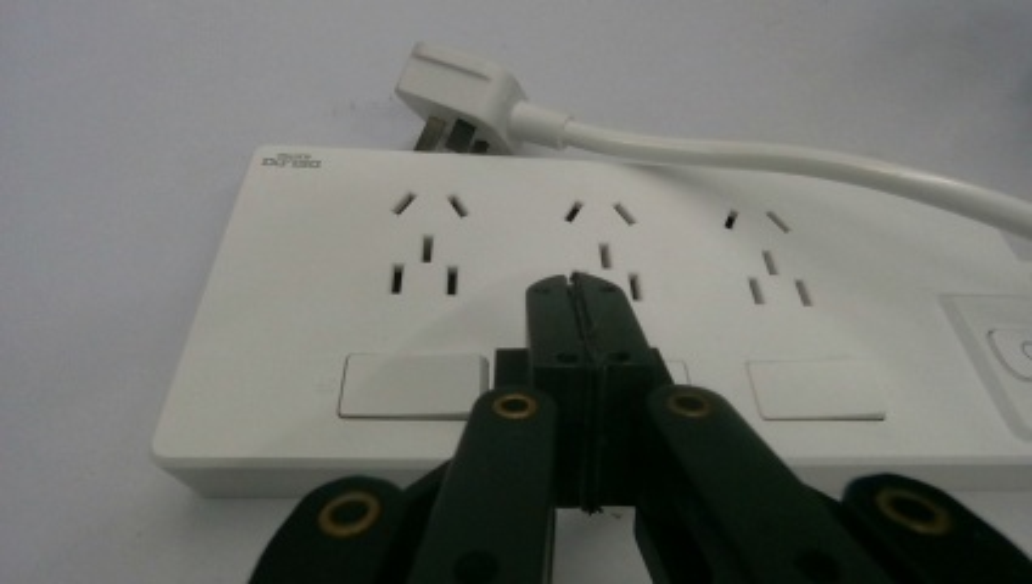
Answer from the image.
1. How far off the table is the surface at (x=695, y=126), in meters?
0.000 metres
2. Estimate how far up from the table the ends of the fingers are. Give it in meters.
0.030 metres
